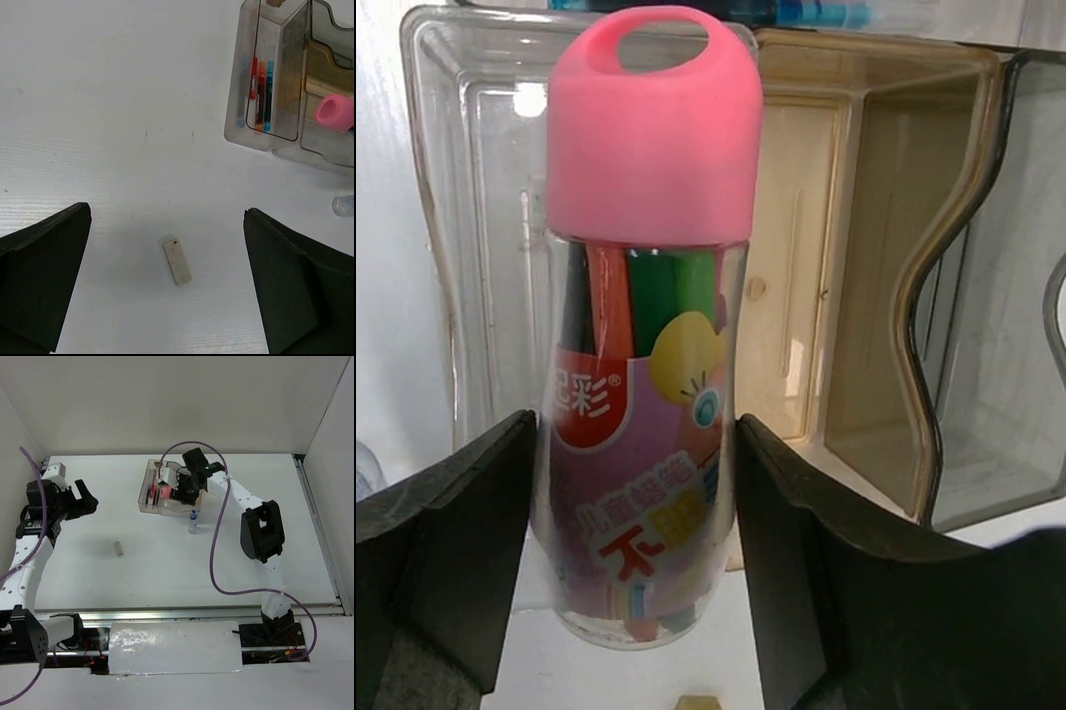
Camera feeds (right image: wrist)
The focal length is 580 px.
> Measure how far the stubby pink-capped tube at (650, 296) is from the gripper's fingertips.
About 52 millimeters
